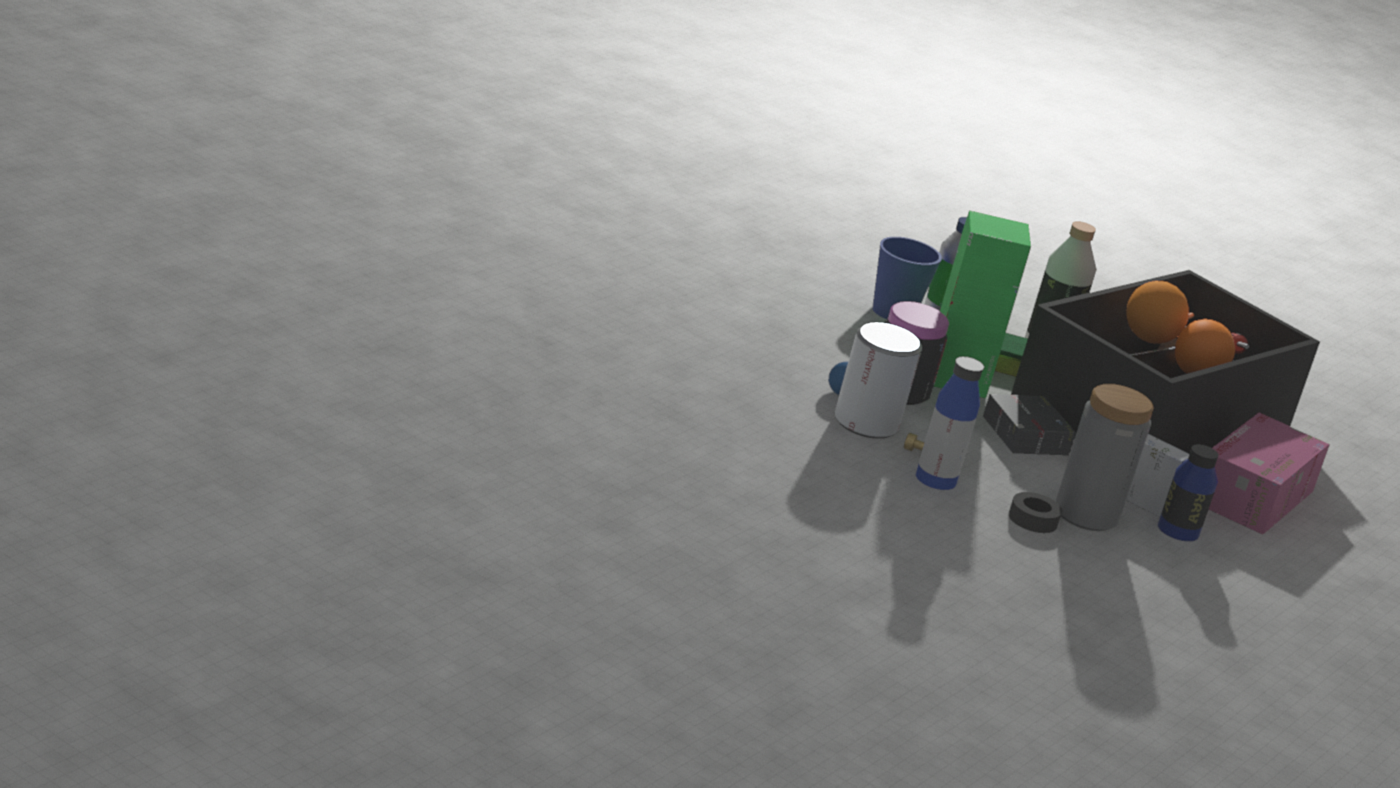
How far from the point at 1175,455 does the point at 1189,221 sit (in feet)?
3.12

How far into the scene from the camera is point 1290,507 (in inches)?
124.93

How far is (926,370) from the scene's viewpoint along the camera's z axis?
3188 mm

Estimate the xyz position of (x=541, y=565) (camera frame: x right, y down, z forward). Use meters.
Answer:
(-0.153, 0.165, 2.706)

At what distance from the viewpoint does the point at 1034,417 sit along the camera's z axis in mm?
3182

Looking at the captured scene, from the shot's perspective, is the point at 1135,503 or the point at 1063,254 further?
the point at 1063,254

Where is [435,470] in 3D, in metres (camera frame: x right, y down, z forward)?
(-0.266, 0.077, 2.828)

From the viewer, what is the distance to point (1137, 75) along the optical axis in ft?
14.76

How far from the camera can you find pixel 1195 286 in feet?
11.28

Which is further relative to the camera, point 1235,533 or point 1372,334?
point 1372,334

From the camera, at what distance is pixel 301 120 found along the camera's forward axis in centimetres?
356.6

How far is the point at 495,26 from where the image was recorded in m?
4.04

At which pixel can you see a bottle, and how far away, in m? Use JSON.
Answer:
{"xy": [951, 427], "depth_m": 3.004}

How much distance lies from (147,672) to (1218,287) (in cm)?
154.4

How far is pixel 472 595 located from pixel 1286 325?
3.929 feet

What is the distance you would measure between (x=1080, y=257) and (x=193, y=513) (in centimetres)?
121.4

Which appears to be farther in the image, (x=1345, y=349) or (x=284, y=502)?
(x=1345, y=349)

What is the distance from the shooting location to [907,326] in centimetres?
316.6
